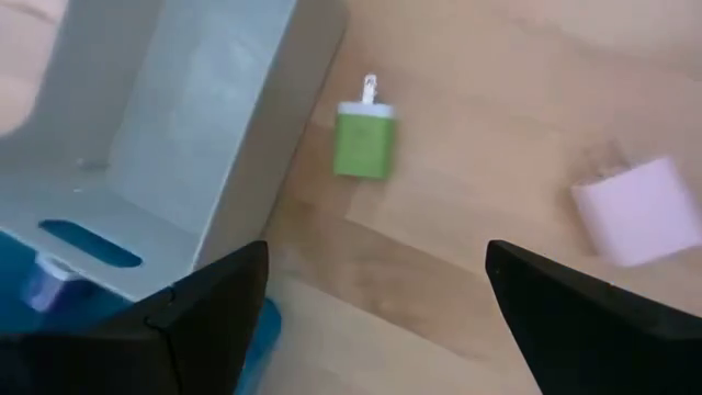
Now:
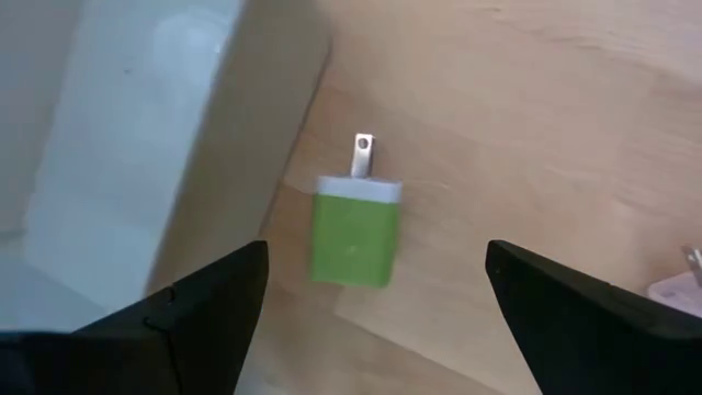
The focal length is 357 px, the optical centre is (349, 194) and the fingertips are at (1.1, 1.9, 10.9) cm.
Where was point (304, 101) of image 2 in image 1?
[325, 63]
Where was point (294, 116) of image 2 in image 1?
[317, 75]
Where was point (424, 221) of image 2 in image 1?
[413, 143]
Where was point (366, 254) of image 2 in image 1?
[372, 153]
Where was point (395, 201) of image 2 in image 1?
[392, 117]
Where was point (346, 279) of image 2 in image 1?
[358, 170]
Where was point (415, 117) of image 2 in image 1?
[406, 69]
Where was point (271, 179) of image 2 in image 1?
[303, 115]
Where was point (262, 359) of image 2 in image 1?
[290, 259]
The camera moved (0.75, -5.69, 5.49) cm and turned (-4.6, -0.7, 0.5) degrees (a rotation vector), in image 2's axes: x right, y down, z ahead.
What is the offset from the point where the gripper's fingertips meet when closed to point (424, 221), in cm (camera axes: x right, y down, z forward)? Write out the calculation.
Match in image 1: (413, 143)
Lens distortion: small
With the camera's turn undone = (413, 143) rotated by (4.6, 0.7, -0.5) degrees = (418, 113)
Shift in y = 113 − 221 = -108 px
Pixels from centre = 113 − 194 = -81 px
Depth = (focal length × move down − pixels from centre × move ahead) / shift = (357 × (-5.69) − (-81) × 5.49) / (-108) = (-2031.33 − (-444.69)) / (-108) = -1586.64 / (-108) = 14.7 cm
Right of the camera = (x − centre x) × depth / focal length = (424 − 349) × 14.7 / 357 = 3.1 cm
Down from the camera = (y − centre y) × depth / focal length = (221 − 194) × 14.7 / 357 = 1.1 cm
Offset = (right, down, depth) − fingertips = (3.1, 1.1, 14.7) − (1.1, 1.9, 10.9) = (2.0, -0.8, 3.8) cm
Between the fingers? no
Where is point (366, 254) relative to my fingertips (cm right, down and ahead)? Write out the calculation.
Match in image 1: (372, 153)
Lens distortion: small
With the camera's turn undone = (372, 153) rotated by (4.6, 0.7, -0.5) degrees = (376, 123)
Shift in y = 123 − 254 = -131 px
Pixels from centre = 123 − 194 = -71 px
Depth = (focal length × move down − pixels from centre × move ahead) / shift = (357 × (-5.69) − (-71) × 5.49) / (-131) = (-2031.33 − (-389.79)) / (-131) = -1641.54 / (-131) = 12.5 cm
Right of the camera = (x − centre x) × depth / focal length = (366 − 349) × 12.5 / 357 = 0.6 cm
Down from the camera = (y − centre y) × depth / focal length = (254 − 194) × 12.5 / 357 = 2.1 cm
Offset = (right, down, depth) − fingertips = (0.6, 2.1, 12.5) − (1.1, 1.9, 10.9) = (-0.5, 0.2, 1.6) cm
Between the fingers? maybe
